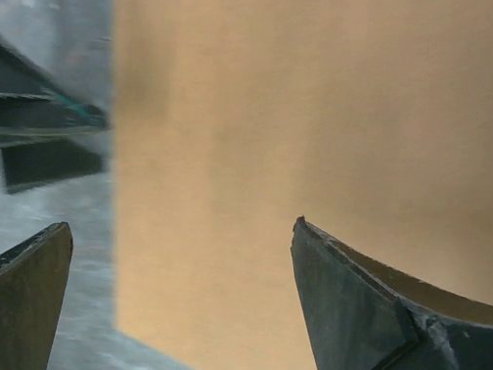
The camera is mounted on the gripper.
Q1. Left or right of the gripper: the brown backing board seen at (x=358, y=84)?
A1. From what I can see, right.

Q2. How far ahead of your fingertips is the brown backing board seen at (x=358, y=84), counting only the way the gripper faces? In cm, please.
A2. Roughly 8.3 centimeters.

